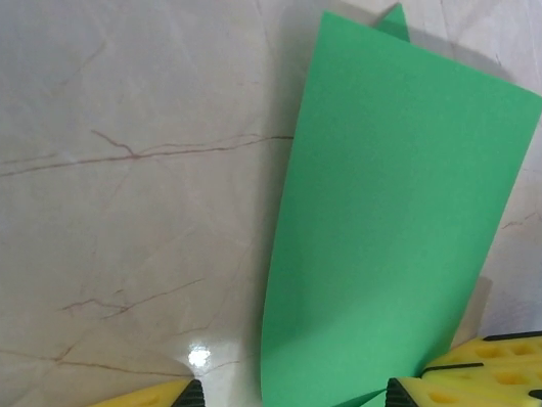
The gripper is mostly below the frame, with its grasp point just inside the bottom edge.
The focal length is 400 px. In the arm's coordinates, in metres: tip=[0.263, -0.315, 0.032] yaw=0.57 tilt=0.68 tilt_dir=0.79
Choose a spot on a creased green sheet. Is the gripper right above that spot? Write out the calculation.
Creased green sheet: pixel (412, 140)
Spot straight below the gripper: (262, 373)
Offset right in the image: about 0.049 m
Offset up in the image: about 0.056 m
Image right, in the arm's axes = (cos(yaw), sin(yaw)) = (cos(0.57), sin(0.57)) = (0.842, 0.540)
Image up, in the arm's axes = (-sin(yaw), cos(yaw)) = (-0.540, 0.842)
Move = offset right * image right + offset up * image up = 0.049 * (0.842, 0.540) + 0.056 * (-0.540, 0.842) = (0.011, 0.074) m
Goal = tip + move = (0.263, -0.315) + (0.011, 0.074) = (0.274, -0.241) m
Length of the move = sqrt(0.011^2 + 0.074^2) = 0.075 m
Lined up (within 0.02 m)? 0.075 >= 0.02, so no
